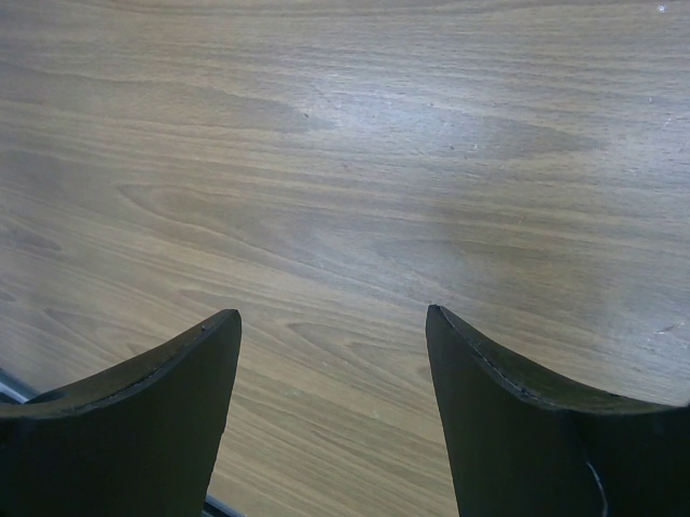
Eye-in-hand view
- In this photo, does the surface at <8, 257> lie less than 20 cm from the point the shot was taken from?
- No
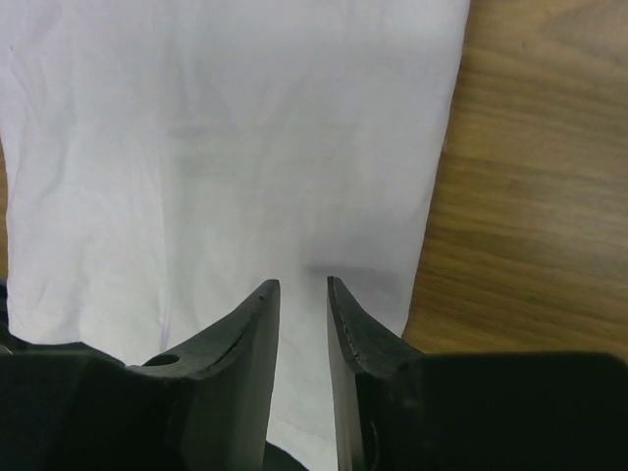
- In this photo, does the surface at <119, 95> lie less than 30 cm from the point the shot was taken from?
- Yes
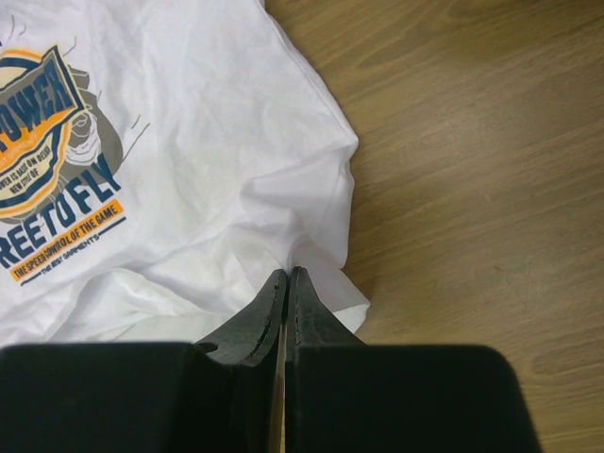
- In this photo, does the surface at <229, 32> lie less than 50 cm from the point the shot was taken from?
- Yes
